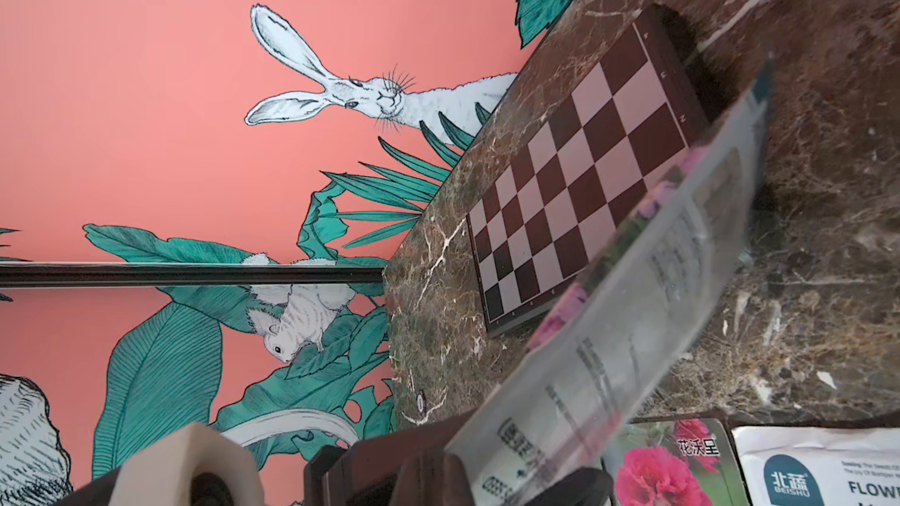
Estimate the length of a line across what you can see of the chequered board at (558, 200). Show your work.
True size ≈ 27.0 cm
Edges: (481, 292), (678, 61)
Apparent size = √((678 − 481)² + (292 − 61)²) = 304 px
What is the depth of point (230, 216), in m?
0.694
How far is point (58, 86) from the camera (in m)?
0.427
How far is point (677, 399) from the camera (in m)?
0.269
